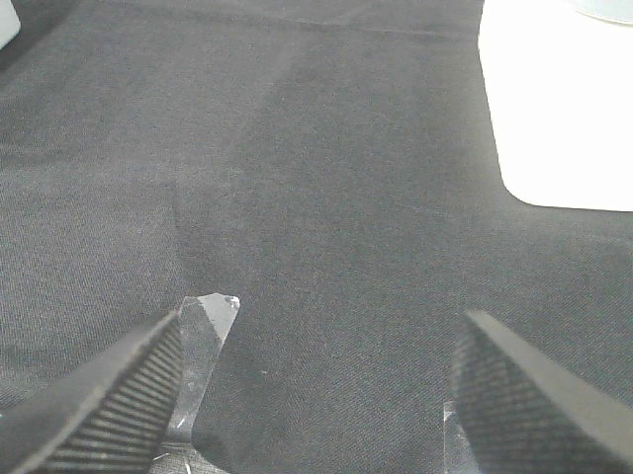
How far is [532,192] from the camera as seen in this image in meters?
0.444

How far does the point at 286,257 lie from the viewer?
411 millimetres

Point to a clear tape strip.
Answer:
(203, 341)

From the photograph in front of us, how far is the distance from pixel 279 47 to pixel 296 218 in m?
0.276

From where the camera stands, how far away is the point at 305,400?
336mm

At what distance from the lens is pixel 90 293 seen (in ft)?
1.286

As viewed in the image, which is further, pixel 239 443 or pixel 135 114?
pixel 135 114

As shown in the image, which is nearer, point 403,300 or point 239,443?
point 239,443

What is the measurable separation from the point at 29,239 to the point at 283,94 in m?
0.290

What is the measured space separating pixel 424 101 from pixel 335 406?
34.3 cm

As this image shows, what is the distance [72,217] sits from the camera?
0.444m

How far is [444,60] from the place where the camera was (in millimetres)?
586

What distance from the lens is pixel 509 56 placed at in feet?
1.505

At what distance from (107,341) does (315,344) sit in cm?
15.2

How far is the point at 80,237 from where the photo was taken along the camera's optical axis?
16.93 inches

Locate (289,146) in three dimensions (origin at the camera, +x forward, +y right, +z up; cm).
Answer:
(49.9, -2.8, 7.4)

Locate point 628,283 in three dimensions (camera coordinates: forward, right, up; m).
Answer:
(0.388, 0.242, -0.050)

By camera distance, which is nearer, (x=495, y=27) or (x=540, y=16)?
(x=540, y=16)
